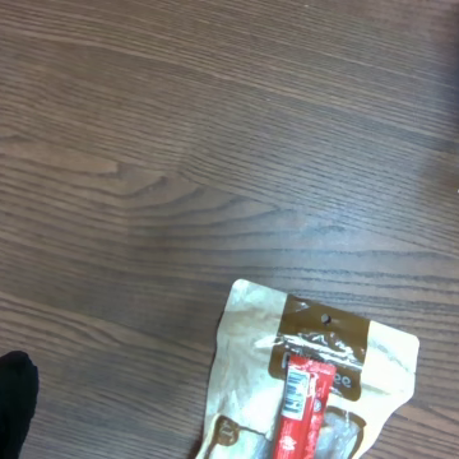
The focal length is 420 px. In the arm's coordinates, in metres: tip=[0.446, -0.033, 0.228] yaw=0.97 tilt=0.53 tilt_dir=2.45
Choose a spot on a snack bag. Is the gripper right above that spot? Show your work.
Snack bag: pixel (279, 327)
Spot straight below the gripper: (234, 294)
Gap right in the picture ~ 0.035 m
Gap up in the picture ~ -0.023 m
Picture right, in the arm's axes = (cos(yaw), sin(yaw)) = (cos(0.97), sin(0.97)) = (0.565, 0.825)
Picture up, in the arm's axes = (-sin(yaw), cos(yaw)) = (-0.825, 0.565)
Move = gap right * picture right + gap up * picture up = 0.035 * (0.565, 0.825) + (-0.023) * (-0.825, 0.565) = (0.039, 0.016) m
New position = tip + move = (0.446, -0.033) + (0.039, 0.016) = (0.485, -0.017) m
Distance to move = sqrt(0.039**2 + 0.016**2) = 0.042 m
Lined up (within 0.02 m)? 0.042 >= 0.02, so no
